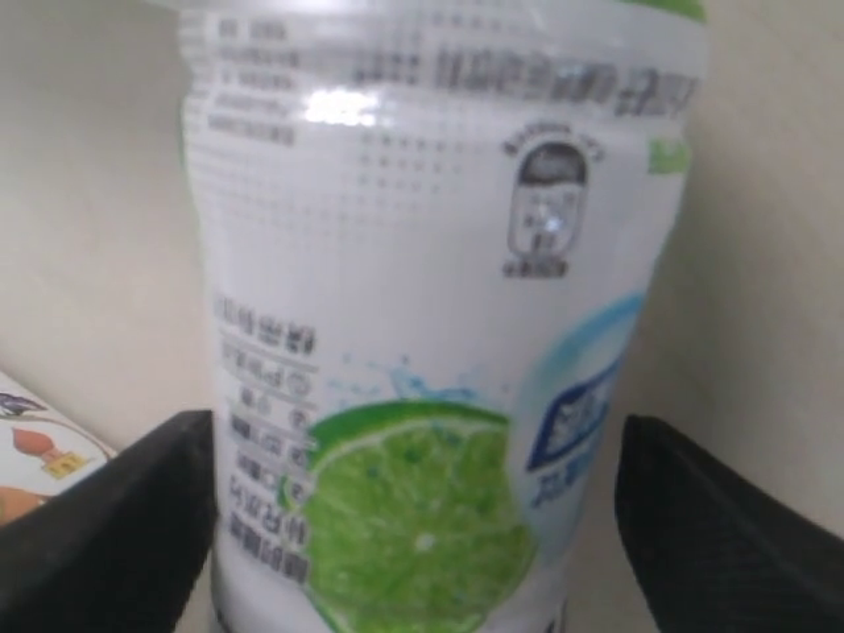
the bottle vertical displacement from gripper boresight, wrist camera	Up 43 mm.
